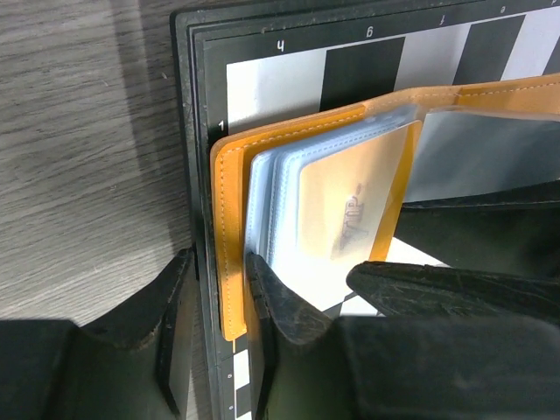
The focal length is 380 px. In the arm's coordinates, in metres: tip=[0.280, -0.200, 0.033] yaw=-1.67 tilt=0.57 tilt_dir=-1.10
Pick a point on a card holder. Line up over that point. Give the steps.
Card holder: pixel (542, 94)
Going straight down, the gripper lands at: (216, 257)
Offset right in the picture ≈ 0.135 m
Offset up in the picture ≈ 0.055 m
Picture right, in the arm's axes = (cos(yaw), sin(yaw)) = (cos(-1.67), sin(-1.67)) = (-0.099, -0.995)
Picture up, in the arm's axes = (-sin(yaw), cos(yaw)) = (0.995, -0.099)
Move = offset right × picture right + offset up × picture up = 0.135 × (-0.099, -0.995) + 0.055 × (0.995, -0.099) = (0.041, -0.140) m
New position = tip + move = (0.280, -0.200) + (0.041, -0.140) = (0.321, -0.340) m
Length of the move = √(0.041² + (-0.140)²) = 0.146 m
Lined up to begin with (within 0.02 m)? 0.146 ≥ 0.02, so no
